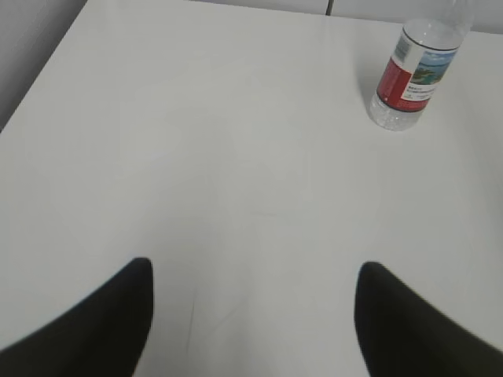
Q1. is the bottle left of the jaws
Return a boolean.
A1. False

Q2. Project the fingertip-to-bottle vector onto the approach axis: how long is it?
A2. 324 mm.

